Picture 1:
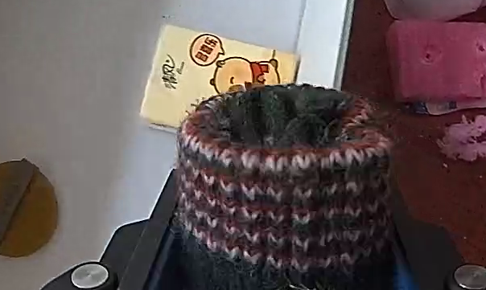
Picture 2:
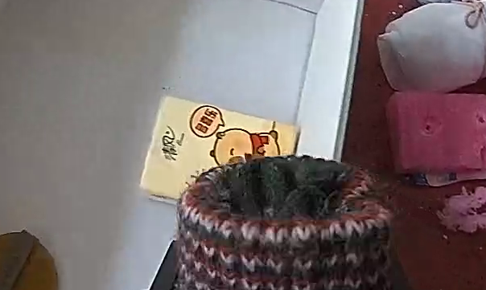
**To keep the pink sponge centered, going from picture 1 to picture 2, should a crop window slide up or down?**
down

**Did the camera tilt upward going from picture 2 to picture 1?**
no

